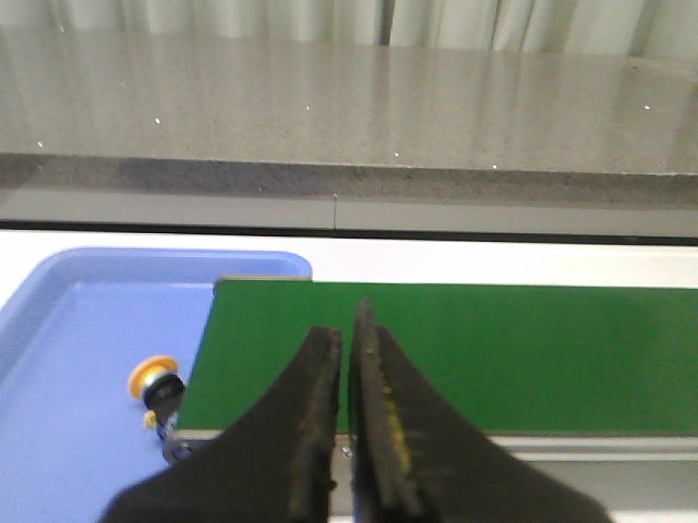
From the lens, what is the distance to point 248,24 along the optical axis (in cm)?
106.5

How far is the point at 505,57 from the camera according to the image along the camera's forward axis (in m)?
1.042

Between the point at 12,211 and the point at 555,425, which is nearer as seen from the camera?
the point at 555,425

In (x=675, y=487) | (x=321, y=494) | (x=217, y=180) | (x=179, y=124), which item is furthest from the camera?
(x=179, y=124)

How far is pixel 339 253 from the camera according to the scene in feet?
1.998

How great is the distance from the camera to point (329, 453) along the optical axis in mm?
85

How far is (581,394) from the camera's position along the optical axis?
35.0 centimetres

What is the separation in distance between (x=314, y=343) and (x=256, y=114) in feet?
2.107

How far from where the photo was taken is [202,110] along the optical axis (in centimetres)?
71.9

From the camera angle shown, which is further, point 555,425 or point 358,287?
point 358,287

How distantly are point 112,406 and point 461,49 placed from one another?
946 mm

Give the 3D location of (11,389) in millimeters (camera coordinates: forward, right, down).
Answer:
(421, -264, 119)

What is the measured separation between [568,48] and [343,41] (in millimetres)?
460

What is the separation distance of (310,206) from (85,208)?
25.5 cm

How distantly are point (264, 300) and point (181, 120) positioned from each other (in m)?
0.358

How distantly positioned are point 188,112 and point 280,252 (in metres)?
0.282

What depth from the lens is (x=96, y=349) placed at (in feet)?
1.520

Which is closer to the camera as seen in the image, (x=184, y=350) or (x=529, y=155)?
(x=184, y=350)

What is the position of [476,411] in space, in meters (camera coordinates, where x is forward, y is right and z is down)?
(0.336, 0.079, 0.109)

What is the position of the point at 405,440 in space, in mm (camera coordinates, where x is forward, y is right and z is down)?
(72, 7, 27)

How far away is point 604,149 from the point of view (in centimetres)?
64.7

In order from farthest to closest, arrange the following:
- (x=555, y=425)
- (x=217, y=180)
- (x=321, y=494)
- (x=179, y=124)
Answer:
(x=179, y=124), (x=217, y=180), (x=555, y=425), (x=321, y=494)

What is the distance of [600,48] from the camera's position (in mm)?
1099
